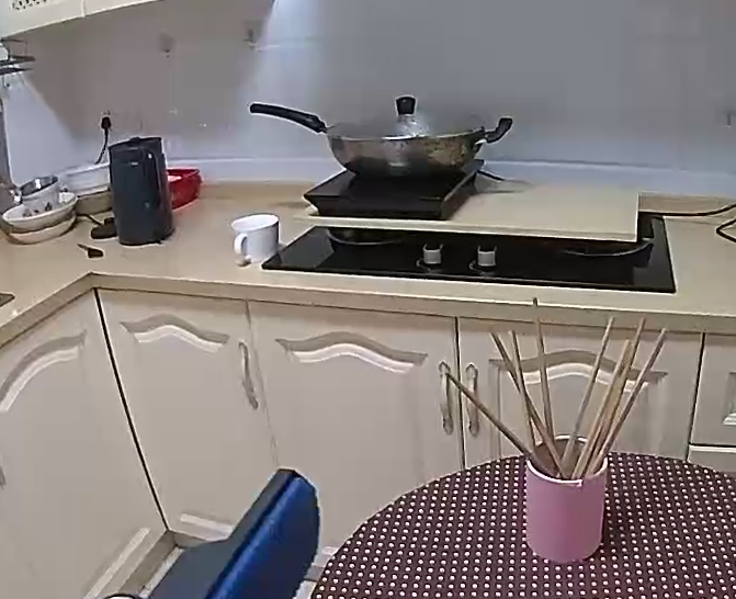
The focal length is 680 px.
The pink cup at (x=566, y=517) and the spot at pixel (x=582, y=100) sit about 42.6 inches from each other.
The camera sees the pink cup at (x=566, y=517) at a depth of 23.8 inches.
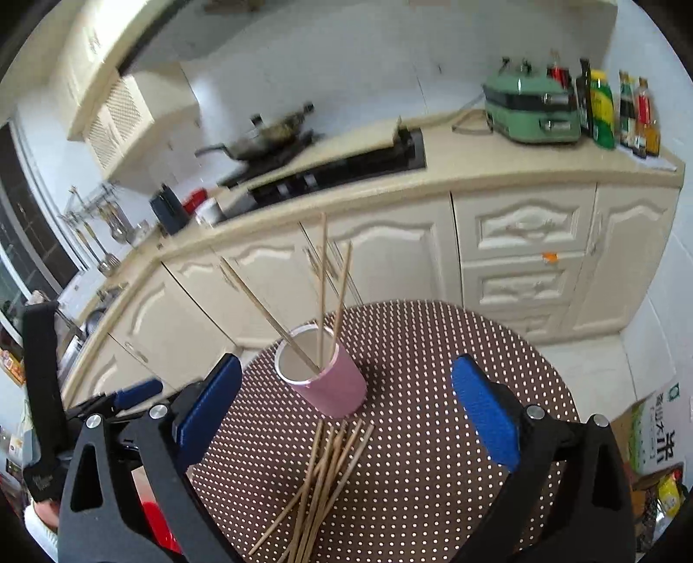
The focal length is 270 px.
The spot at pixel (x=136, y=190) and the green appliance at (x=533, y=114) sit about 79.3 inches from each other.
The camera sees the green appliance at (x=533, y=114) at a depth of 17.4 inches.
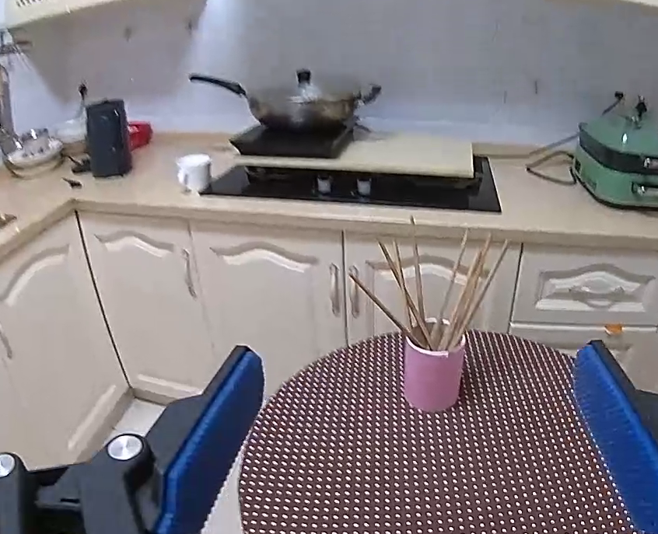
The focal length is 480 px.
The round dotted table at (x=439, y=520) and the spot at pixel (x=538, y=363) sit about 13.3 inches from each other.
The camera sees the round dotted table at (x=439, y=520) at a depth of 19.0 inches.
